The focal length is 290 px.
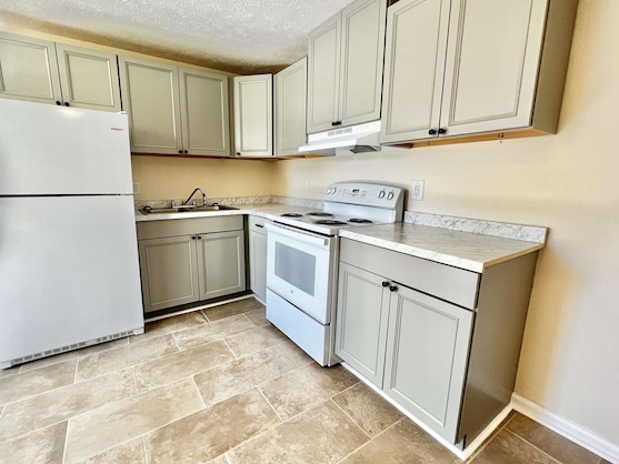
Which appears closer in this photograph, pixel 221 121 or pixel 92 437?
pixel 92 437

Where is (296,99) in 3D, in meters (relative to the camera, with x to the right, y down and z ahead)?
(-0.12, -1.14, 2.50)

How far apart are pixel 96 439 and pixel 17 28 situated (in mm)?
2895

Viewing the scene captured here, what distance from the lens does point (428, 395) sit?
1375 millimetres

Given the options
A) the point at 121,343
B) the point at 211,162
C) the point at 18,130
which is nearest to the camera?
the point at 18,130

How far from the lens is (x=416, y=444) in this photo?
1398 mm

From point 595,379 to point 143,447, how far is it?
2057 millimetres

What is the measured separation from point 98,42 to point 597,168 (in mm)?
3382

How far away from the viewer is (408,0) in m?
1.57

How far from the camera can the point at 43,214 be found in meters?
1.73

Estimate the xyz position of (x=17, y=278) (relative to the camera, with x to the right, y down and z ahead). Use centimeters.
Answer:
(-180, 28, 171)

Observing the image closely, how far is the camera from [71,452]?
124cm

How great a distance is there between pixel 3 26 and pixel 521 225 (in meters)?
3.69

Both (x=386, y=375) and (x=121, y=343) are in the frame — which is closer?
(x=386, y=375)

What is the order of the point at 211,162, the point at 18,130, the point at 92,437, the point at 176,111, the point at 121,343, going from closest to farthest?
the point at 92,437
the point at 18,130
the point at 121,343
the point at 176,111
the point at 211,162

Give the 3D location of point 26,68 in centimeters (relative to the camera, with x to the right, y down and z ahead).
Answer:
(-198, -114, 193)

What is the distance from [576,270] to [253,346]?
1.88 metres

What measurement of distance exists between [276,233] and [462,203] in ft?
4.06

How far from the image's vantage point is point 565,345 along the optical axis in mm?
1474

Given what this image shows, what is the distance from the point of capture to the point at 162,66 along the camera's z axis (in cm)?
240

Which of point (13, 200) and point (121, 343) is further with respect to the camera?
point (121, 343)

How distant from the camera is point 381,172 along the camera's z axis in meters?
2.21

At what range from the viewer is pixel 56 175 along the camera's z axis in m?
1.73
